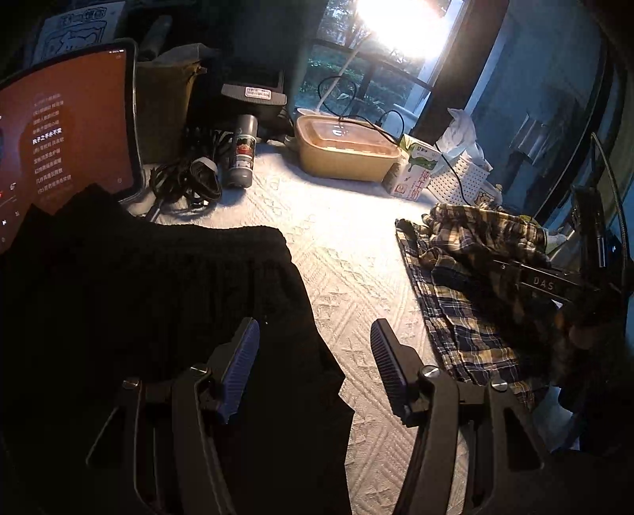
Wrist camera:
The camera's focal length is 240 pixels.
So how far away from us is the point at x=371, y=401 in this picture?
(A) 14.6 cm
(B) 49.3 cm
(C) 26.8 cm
(A) 14.6 cm
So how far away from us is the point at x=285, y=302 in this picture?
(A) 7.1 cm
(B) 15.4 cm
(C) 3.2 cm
(B) 15.4 cm
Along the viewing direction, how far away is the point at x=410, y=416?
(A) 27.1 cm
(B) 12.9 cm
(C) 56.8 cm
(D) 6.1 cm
(D) 6.1 cm
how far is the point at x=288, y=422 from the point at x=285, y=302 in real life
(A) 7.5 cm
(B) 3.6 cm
(A) 7.5 cm
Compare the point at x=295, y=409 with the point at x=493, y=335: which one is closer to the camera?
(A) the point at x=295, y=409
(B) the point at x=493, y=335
(A) the point at x=295, y=409
